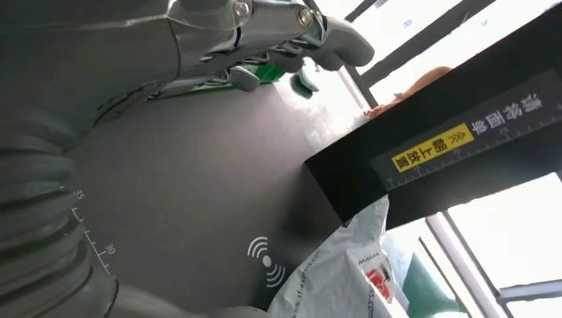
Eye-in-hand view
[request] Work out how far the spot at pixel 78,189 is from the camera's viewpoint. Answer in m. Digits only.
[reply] 0.213
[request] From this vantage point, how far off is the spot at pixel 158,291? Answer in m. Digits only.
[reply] 0.221
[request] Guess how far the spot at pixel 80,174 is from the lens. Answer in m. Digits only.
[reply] 0.219
